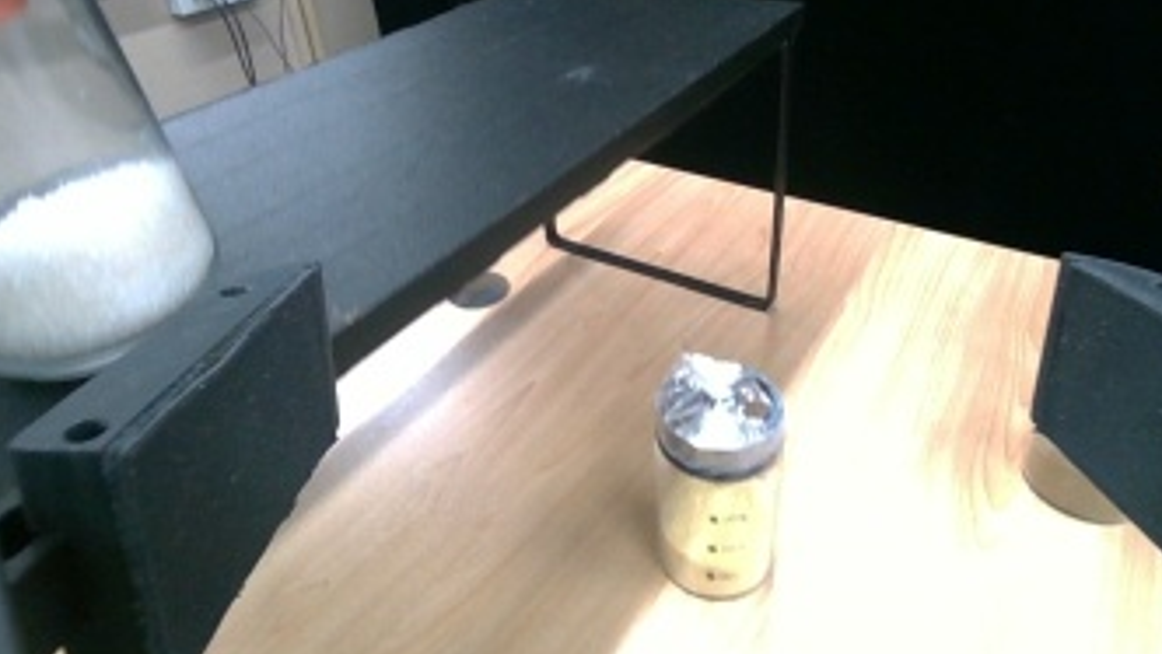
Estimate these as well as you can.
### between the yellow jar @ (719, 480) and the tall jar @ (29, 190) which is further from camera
That would be the yellow jar.

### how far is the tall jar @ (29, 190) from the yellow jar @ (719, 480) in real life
Straight line: 10.6 inches.

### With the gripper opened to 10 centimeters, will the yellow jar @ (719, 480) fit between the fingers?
Yes

